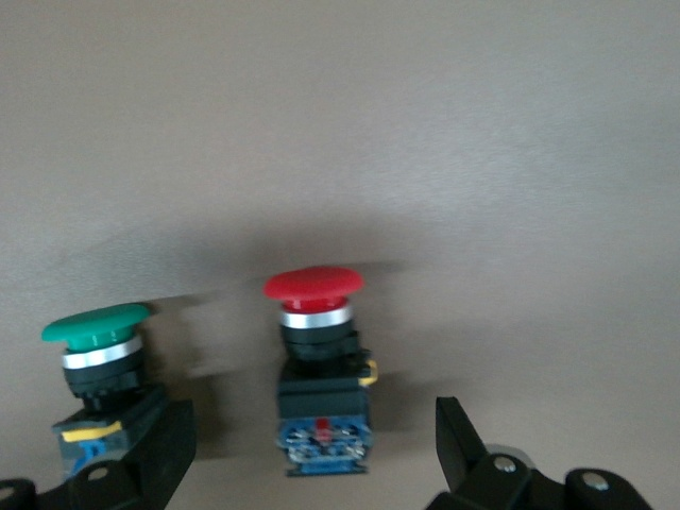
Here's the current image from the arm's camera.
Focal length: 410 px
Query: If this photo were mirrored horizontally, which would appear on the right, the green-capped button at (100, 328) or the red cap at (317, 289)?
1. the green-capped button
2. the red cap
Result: 1.
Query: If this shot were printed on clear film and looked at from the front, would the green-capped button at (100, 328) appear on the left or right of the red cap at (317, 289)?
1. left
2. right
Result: 1.
